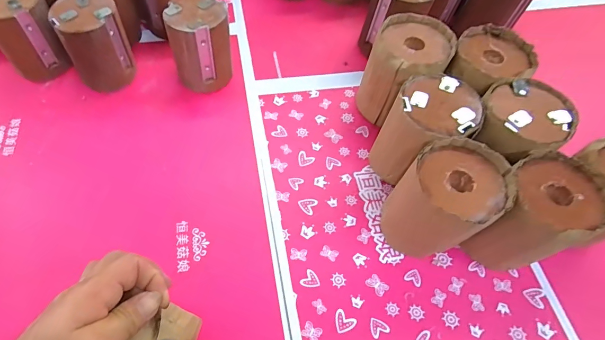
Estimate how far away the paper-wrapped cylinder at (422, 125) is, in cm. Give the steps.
Edge pixels: (370, 166), (479, 95)
Real span ≈ 14.9 cm
Apparent span = √((479 − 370)² + (166 − 95)²) = 130 px
Focal length ≈ 350 px
Distance = focal length × real span ÷ apparent span = 350 × 14.9 ÷ 130 = 40.1 cm
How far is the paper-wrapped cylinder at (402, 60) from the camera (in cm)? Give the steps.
Edge pixels: (432, 17), (372, 124)
Real span ≈ 15.8 cm
Apparent span = √((432 − 372)² + (124 − 17)²) = 123 px
Distance = focal length × real span ÷ apparent span = 350 × 15.8 ÷ 123 = 45.0 cm
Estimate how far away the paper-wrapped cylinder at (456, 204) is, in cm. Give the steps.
Edge pixels: (394, 249), (494, 151)
Real span ≈ 14.5 cm
Apparent span = √((494 − 394)² + (249 − 151)²) = 140 px
Distance = focal length × real span ÷ apparent span = 350 × 14.5 ÷ 140 = 36.2 cm
